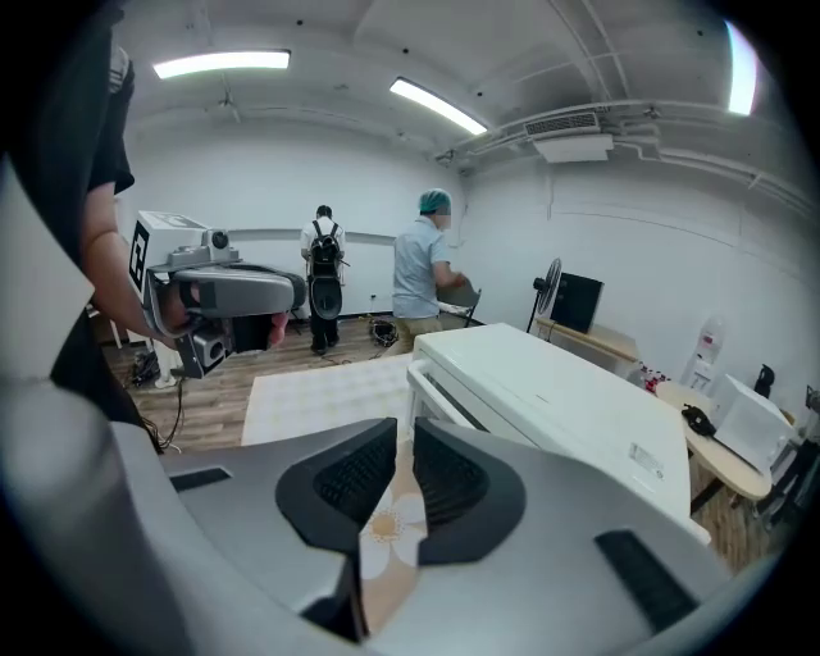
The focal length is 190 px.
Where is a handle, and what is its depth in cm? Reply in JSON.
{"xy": [417, 369], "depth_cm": 28.5}
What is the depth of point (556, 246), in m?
2.268
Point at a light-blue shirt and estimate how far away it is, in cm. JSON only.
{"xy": [419, 246], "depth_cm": 108.4}
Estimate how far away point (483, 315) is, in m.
3.502
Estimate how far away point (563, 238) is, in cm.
217.3
